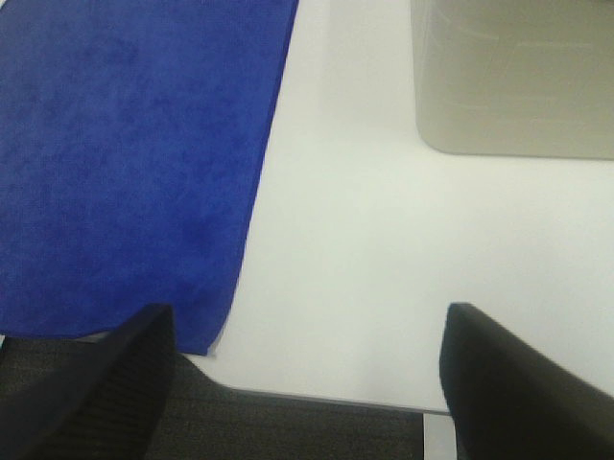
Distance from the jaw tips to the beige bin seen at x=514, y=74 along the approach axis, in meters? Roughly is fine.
approx. 0.23 m
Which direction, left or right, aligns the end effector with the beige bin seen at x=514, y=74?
right
